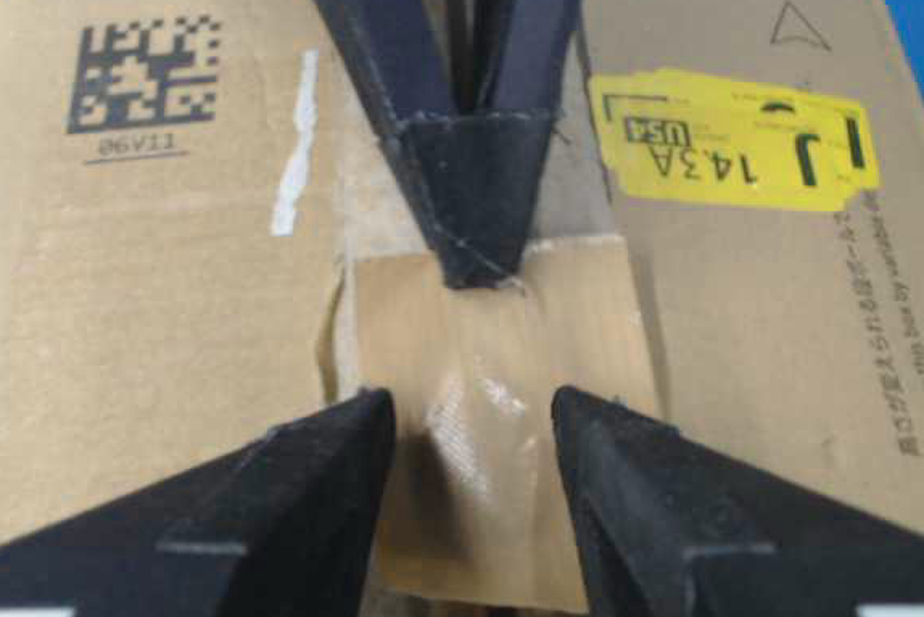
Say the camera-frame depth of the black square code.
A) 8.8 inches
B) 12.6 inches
A
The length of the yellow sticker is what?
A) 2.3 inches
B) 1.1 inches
A
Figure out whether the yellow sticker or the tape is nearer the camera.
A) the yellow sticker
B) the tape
B
